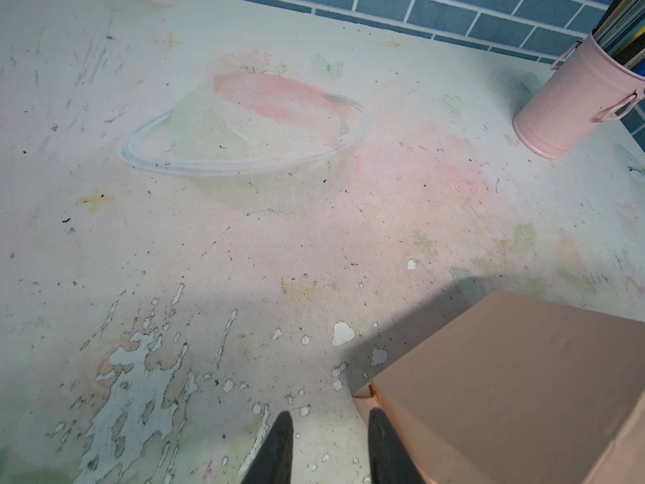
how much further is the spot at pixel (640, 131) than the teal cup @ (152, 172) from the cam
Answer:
I don't see any teal cup in this image.
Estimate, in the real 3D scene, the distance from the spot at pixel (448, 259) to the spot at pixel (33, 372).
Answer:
34.9 centimeters
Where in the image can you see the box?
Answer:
(539, 398)
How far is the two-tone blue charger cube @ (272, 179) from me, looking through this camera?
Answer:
I can't tell, because I don't see any two-tone blue charger cube.
